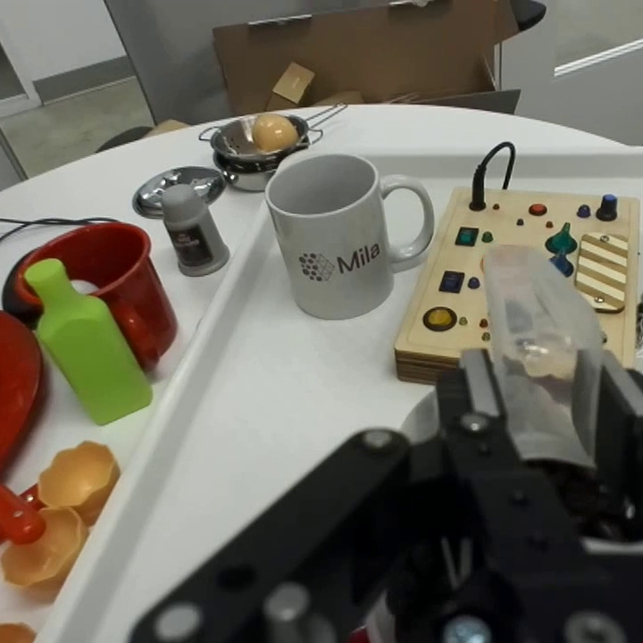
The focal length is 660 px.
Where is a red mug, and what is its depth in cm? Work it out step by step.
Position in the image: (102, 251)
Opposite edges: (45, 243), (176, 318)
Size in pixels = √((176 − 45)² + (318 − 243)²) = 151 px
True size ≈ 10.6 cm
Distance from the camera = focal length × true size ÷ size in pixels = 660 × 10.6 ÷ 151 = 46.3 cm
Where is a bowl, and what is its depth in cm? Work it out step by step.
Position in the image: (78, 479)
Opposite edges: (63, 507), (96, 443)
Size in pixels = √((96 − 63)² + (507 − 443)²) = 72 px
True size ≈ 4.1 cm
Distance from the camera = focal length × true size ÷ size in pixels = 660 × 4.1 ÷ 72 = 37.6 cm
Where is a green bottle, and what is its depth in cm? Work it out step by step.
Position in the image: (78, 331)
Opposite edges: (53, 359), (113, 319)
Size in pixels = √((113 − 53)² + (359 − 319)²) = 72 px
True size ≈ 4.3 cm
Distance from the camera = focal length × true size ÷ size in pixels = 660 × 4.3 ÷ 72 = 39.4 cm
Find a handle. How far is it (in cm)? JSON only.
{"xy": [403, 253], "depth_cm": 53.0}
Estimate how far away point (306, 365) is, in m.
0.475
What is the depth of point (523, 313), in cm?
17.1
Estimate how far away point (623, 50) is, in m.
2.136
